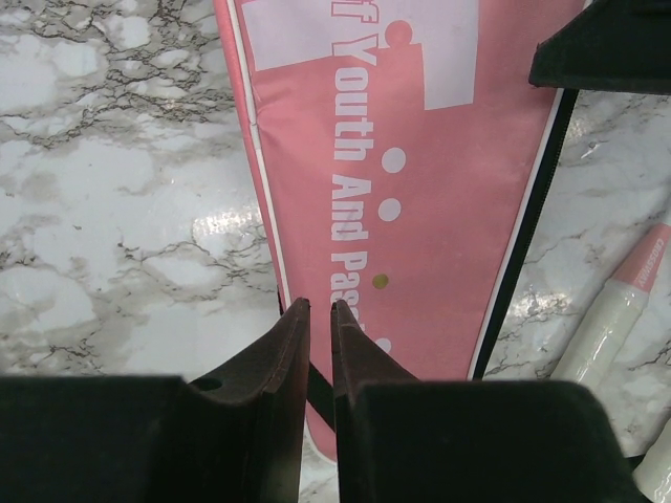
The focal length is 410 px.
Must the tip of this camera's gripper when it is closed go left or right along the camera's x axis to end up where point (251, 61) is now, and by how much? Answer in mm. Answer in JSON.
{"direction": "left", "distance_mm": 33}

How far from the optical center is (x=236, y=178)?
0.917 ft

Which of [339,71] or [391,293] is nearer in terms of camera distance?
[339,71]

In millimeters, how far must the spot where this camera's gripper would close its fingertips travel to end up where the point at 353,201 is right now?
65

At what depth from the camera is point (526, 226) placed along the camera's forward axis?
21.1cm

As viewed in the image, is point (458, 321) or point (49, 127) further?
point (49, 127)

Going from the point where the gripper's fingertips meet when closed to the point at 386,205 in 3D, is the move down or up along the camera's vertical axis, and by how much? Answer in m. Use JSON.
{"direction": "up", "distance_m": 0.043}

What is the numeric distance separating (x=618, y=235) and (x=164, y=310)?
31.3 cm

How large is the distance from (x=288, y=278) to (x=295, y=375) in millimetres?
110

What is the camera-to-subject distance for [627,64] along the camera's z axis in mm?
134

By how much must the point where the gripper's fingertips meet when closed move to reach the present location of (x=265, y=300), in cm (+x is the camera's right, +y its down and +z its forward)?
(-4.4, 1.1, 13.5)

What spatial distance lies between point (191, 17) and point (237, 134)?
0.085 meters

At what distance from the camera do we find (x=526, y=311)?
27.6 centimetres

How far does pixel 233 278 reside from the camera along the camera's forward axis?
28.4cm

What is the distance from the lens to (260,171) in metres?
0.198

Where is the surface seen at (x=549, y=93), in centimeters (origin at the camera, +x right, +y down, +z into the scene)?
(9.8, -7.5, 18.8)

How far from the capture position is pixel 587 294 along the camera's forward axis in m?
0.273

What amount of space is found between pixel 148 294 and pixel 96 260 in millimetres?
44

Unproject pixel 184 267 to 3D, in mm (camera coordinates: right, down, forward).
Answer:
(-107, 8, 285)

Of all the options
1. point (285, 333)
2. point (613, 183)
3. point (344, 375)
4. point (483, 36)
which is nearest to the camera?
point (344, 375)

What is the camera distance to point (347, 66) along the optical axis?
0.572 feet

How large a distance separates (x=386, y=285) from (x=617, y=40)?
0.136 m

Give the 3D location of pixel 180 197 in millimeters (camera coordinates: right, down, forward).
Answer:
(-109, -41, 282)

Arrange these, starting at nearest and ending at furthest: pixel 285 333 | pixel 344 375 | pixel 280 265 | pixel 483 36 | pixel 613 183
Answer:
pixel 344 375 < pixel 285 333 < pixel 483 36 < pixel 280 265 < pixel 613 183

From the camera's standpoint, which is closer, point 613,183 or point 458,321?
point 458,321

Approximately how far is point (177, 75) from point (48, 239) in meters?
0.147

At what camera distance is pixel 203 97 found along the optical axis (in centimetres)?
27.7
